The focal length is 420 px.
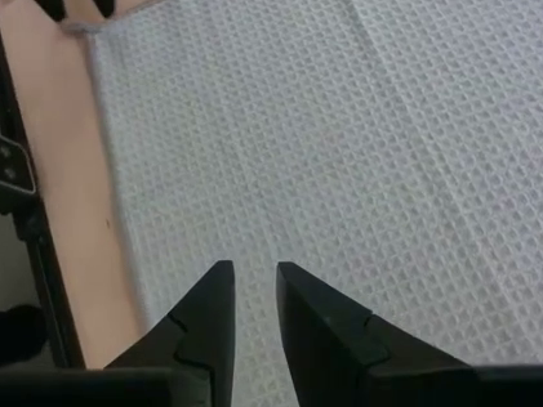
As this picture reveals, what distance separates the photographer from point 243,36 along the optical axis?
0.302 metres

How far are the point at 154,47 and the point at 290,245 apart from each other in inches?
7.29

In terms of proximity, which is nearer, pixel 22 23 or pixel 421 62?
pixel 421 62

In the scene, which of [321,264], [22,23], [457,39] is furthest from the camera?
[22,23]

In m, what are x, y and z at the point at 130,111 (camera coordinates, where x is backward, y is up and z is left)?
(-0.298, 0.067, 0.103)

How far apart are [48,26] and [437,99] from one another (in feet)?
1.014

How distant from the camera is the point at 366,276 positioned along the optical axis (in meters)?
0.242

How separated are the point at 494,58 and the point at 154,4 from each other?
24.4cm

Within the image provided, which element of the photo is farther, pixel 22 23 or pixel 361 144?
pixel 22 23

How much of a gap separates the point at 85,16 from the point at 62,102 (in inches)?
3.18

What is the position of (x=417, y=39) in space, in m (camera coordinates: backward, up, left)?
(-0.282, 0.106, -0.093)

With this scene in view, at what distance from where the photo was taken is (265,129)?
10.94 inches

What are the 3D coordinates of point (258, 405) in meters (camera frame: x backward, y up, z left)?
(-0.229, -0.110, 0.007)

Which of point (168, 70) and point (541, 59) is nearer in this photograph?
point (541, 59)

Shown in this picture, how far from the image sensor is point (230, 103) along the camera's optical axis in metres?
0.288

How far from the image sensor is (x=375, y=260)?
0.244 meters

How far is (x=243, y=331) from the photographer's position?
0.242 m

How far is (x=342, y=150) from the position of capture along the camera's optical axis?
0.266 m

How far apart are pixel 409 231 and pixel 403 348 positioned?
0.188m

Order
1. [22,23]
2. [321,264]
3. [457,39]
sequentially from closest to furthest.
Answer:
[321,264] < [457,39] < [22,23]

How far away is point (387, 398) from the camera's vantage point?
56 millimetres

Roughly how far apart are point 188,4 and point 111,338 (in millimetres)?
249

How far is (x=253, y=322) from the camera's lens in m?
0.243
